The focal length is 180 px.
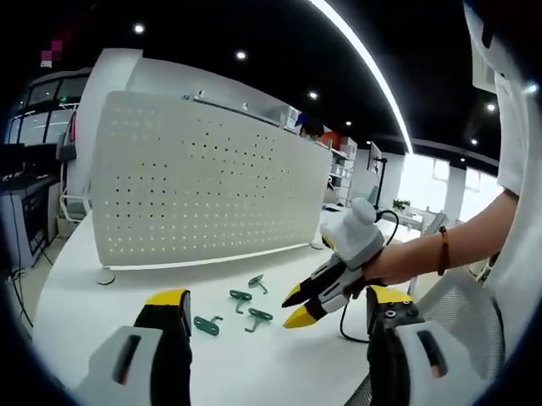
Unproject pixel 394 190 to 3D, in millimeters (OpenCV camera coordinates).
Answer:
(3735, -520, 4751)

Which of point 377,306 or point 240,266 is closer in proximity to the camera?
point 377,306

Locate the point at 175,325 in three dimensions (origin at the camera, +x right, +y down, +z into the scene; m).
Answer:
(-0.047, 0.056, 0.061)

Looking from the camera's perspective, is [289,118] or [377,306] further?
[289,118]

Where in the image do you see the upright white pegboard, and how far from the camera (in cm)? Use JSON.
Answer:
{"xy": [203, 186], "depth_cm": 36.9}

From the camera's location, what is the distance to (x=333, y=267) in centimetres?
25.8

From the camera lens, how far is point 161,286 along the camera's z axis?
28.1 cm

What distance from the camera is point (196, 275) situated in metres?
0.356

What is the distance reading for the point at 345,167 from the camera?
15.523ft

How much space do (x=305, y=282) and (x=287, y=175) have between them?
1.076ft

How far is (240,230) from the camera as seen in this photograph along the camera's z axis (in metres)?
0.464

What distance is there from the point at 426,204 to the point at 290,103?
483.7 centimetres

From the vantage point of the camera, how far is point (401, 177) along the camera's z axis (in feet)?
15.089

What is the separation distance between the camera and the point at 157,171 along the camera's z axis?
292 millimetres

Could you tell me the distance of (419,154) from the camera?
418.9 cm

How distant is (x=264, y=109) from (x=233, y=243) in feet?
10.894

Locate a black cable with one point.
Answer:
(341,326)

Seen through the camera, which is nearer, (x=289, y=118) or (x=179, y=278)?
(x=179, y=278)

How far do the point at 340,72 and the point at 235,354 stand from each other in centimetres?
353.3
